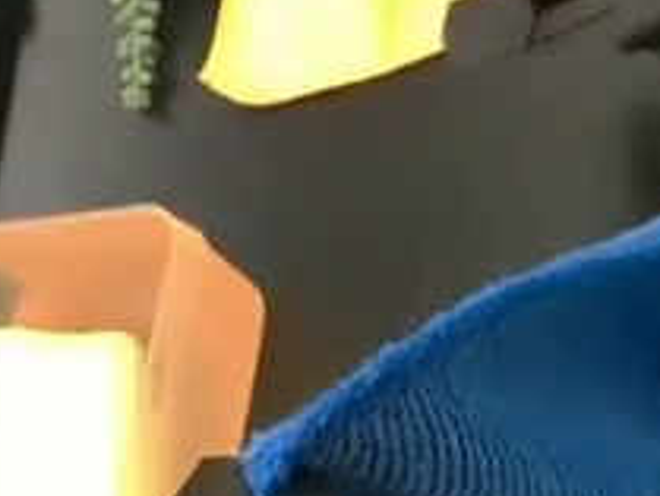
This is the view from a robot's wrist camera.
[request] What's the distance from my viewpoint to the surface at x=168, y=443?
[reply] I'd say 36.1 cm.
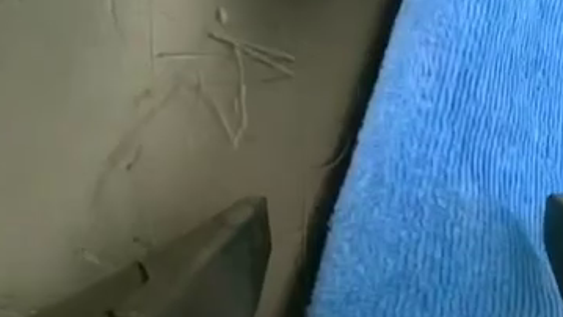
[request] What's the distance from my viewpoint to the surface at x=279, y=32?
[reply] I'd say 12.1 cm.
